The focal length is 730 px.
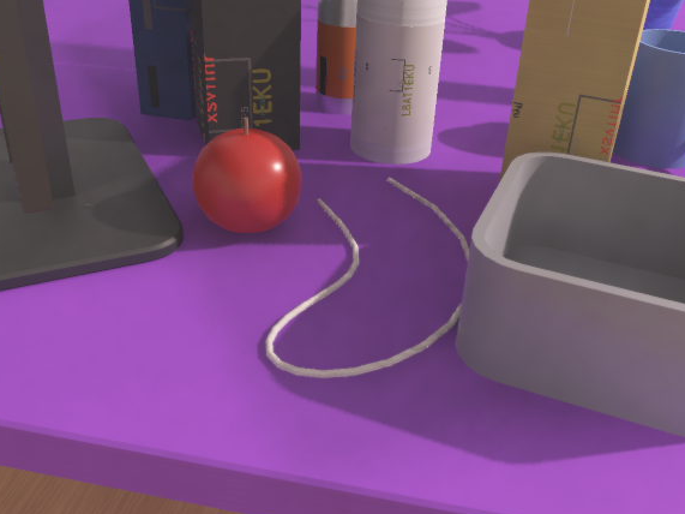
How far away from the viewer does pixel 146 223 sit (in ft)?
1.492

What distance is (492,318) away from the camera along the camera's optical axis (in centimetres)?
34.3

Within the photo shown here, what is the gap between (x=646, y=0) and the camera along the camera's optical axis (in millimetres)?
392

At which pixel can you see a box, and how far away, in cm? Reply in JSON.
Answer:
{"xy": [577, 57], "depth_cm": 42.0}

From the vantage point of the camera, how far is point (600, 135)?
1.429ft

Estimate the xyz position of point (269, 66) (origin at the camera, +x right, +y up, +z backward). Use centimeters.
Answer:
(-5.4, 14.0, -54.1)

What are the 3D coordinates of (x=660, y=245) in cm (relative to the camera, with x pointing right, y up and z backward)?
(19.0, 0.7, -43.4)

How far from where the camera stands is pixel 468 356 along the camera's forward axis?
0.364 m

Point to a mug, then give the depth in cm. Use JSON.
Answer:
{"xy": [670, 97], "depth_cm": 55.5}

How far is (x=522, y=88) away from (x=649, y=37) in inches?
8.88

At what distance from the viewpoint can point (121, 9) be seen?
0.935m

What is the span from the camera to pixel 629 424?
13.22 inches

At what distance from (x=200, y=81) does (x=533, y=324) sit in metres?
0.341

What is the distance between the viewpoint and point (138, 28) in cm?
59.3
